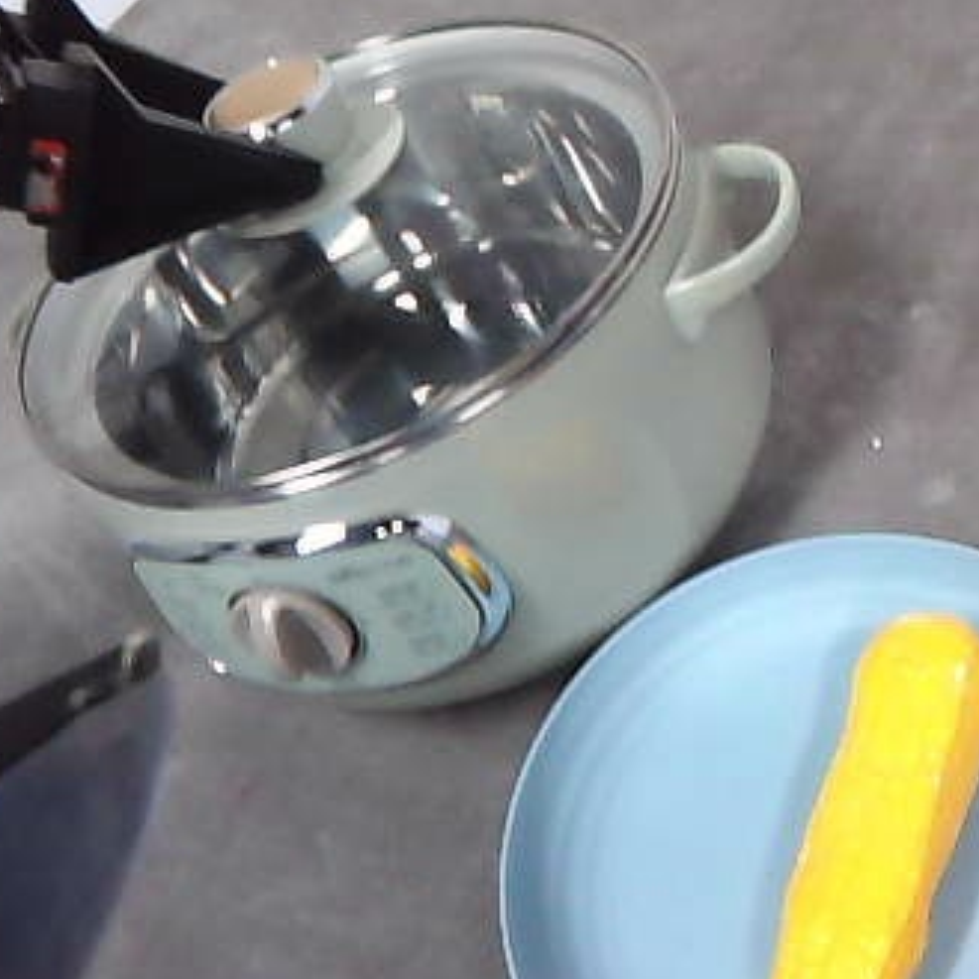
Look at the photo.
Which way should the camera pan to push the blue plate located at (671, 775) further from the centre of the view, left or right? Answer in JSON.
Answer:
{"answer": "left"}
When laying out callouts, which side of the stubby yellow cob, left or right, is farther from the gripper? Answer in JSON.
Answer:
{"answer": "right"}
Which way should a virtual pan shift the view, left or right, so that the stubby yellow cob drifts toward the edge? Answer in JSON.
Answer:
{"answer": "left"}
